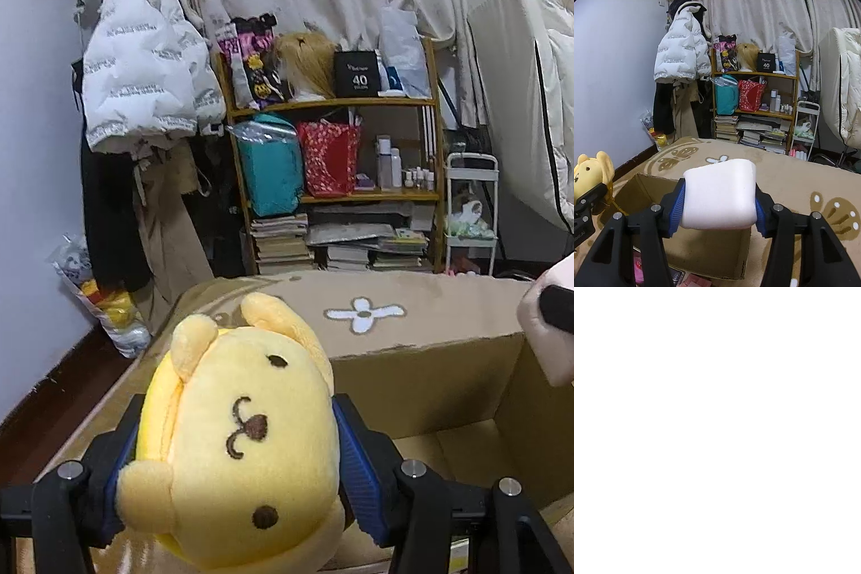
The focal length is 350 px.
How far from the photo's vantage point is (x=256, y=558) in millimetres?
70

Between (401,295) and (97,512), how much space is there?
1.709ft

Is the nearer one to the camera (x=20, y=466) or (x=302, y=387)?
(x=302, y=387)

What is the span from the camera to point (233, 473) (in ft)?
0.251

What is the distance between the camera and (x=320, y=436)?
9.2 centimetres

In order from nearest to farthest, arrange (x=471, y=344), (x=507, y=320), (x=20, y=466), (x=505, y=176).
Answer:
(x=471, y=344)
(x=507, y=320)
(x=20, y=466)
(x=505, y=176)

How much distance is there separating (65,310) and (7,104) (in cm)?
76.8

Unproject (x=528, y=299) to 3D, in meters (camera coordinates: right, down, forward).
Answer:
(0.121, 0.004, 0.143)

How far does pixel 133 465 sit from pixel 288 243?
1.143 m

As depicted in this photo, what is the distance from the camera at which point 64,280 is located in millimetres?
964

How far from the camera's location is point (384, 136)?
3.671 ft

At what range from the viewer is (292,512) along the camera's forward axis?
7.5 cm

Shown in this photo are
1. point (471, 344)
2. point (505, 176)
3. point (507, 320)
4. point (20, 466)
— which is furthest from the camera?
point (505, 176)

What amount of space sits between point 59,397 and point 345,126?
1326 millimetres

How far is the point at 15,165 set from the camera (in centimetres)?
80.4

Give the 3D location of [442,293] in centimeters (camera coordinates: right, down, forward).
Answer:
(25.1, 0.7, 52.2)

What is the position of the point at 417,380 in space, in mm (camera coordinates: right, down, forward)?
(105, 72, 254)

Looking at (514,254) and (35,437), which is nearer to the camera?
(35,437)

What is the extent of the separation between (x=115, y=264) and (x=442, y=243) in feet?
3.588

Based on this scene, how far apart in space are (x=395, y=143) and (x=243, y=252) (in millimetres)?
720

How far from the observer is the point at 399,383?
0.253 m

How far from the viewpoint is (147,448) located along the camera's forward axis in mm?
82

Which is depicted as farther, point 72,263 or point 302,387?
point 72,263
